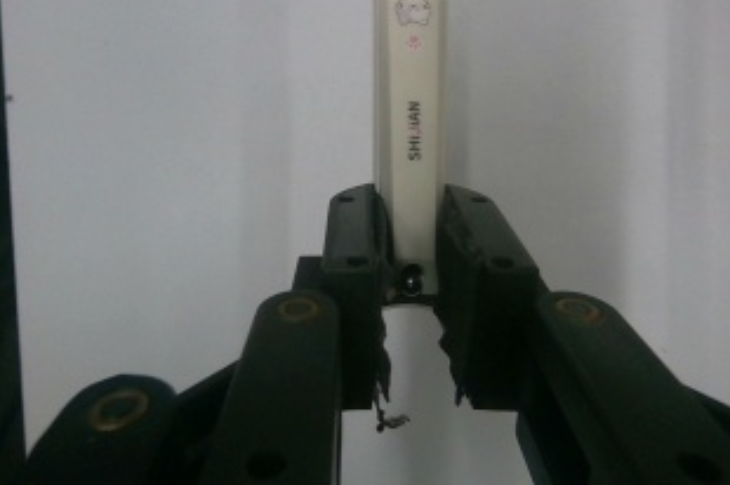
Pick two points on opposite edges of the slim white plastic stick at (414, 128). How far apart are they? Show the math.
Physical size ~ 1.1 cm
Edge pixels: (377, 128), (441, 128)
Size in the image = 441 - 377 = 64 px
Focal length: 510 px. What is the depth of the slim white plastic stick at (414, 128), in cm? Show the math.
Distance from the camera = focal length * physical size / size in the image = 510 * 1.1 / 64 = 8.8 cm
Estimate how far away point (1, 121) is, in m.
0.181
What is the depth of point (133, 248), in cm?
18.4
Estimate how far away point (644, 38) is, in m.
0.193
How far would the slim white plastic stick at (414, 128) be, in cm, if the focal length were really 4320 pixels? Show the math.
Distance from the camera = focal length * physical size / size in the image = 4320 * 1.1 / 64 = 74.2 cm
